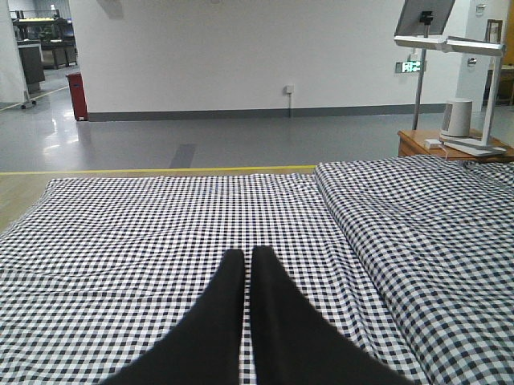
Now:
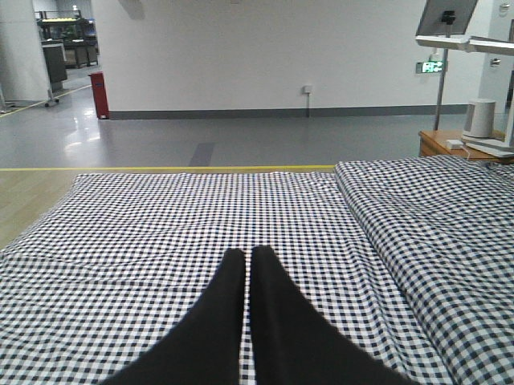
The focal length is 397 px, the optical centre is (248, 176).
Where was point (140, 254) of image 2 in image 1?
[114, 263]
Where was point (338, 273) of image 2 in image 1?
[317, 278]
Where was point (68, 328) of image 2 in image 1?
[35, 344]
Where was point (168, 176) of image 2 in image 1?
[145, 179]
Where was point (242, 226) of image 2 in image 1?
[220, 231]
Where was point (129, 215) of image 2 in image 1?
[104, 221]
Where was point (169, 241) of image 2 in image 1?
[145, 248]
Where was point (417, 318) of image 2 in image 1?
[396, 323]
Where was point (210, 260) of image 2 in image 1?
[187, 267]
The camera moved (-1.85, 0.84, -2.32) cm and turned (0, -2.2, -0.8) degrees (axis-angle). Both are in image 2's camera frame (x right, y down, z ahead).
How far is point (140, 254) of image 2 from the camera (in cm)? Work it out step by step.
Match in image 1: (114, 263)
Lens distortion: small
With the camera's turn undone = (114, 263) rotated by (0, 2.2, 0.8) degrees = (130, 260)
Shift in x = 130 - 140 = -10 px
Pixels from centre = 130 - 248 = -118 px
Depth = (focal length · move right - pixels from centre · move ahead) / shift = (397 · (-1.85) - (-118) · (-2.32)) / (-10) = (-734.45 - 273.76) / (-10) = -1008.21 / (-10) = 100.8 cm
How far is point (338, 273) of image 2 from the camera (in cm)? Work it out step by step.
Match in image 1: (317, 278)
Lens distortion: small
With the camera's turn undone = (317, 278) rotated by (0, 2.2, 0.8) degrees = (331, 280)
Shift in x = 331 - 338 = -7 px, too small to triangulate
Estimated depth ≈ 91.2 cm
